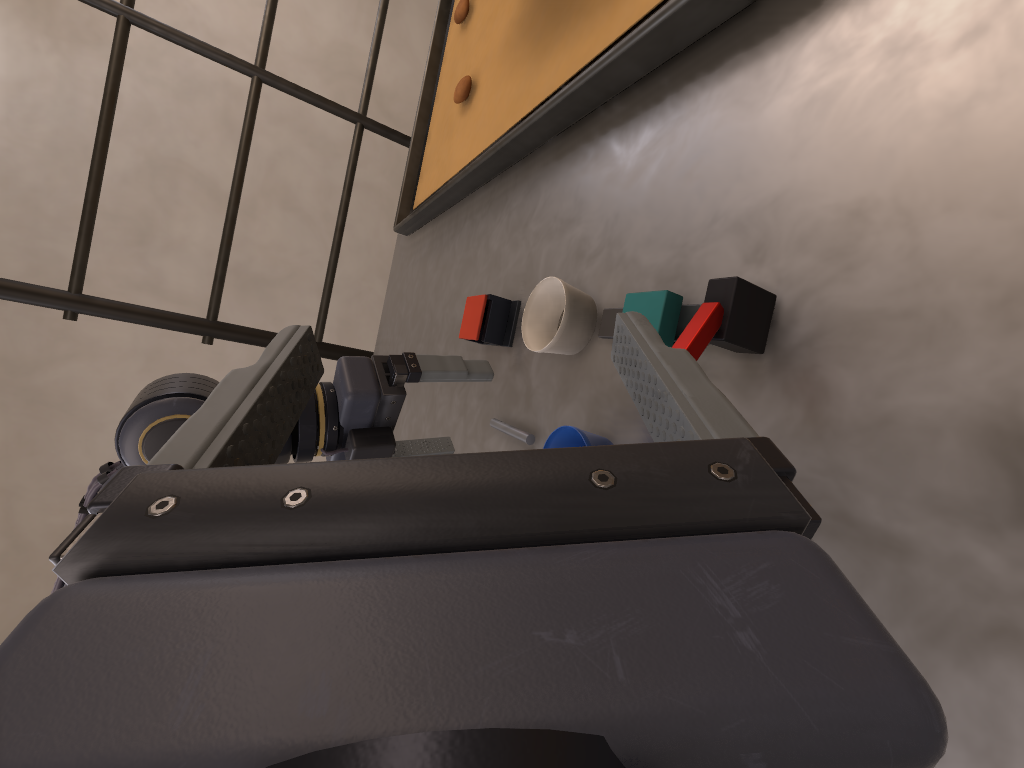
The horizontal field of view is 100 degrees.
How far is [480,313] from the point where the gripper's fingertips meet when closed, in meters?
0.568

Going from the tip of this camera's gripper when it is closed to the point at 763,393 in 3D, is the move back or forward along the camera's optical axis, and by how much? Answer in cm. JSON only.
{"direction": "forward", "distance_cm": 18.6}

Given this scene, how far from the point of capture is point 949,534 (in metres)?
0.244

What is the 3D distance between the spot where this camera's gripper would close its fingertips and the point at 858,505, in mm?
288

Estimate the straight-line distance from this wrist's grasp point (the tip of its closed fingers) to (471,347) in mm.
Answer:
718

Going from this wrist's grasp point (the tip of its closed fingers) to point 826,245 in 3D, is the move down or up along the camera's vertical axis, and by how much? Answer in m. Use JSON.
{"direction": "up", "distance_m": 0.089}

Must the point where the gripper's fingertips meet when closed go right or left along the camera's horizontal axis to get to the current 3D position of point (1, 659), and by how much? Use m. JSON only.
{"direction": "left", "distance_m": 0.042}

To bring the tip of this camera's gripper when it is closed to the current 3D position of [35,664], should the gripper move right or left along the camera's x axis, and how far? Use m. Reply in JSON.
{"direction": "left", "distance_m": 0.038}

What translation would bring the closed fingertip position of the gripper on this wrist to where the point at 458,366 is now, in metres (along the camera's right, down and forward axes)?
(-0.031, 0.000, 0.217)

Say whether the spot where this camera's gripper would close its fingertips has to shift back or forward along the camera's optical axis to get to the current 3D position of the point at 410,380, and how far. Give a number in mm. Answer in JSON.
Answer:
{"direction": "forward", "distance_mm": 192}

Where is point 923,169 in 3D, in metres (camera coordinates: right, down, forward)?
(0.270, -0.141, 0.282)

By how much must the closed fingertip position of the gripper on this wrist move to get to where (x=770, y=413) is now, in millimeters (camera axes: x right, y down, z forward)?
(221, 39, 178)

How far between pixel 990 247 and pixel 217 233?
10.115ft

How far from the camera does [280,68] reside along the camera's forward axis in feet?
8.290

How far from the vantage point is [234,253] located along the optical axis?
2.530 metres

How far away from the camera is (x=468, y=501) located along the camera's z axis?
69 mm

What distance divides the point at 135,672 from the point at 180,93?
329.5 centimetres

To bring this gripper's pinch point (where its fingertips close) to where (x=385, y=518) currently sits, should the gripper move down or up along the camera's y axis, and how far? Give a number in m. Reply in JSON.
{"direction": "down", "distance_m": 0.037}

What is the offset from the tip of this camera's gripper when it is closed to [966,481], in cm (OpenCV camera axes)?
(27.2, 7.1, 7.9)

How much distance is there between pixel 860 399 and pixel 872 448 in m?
0.033
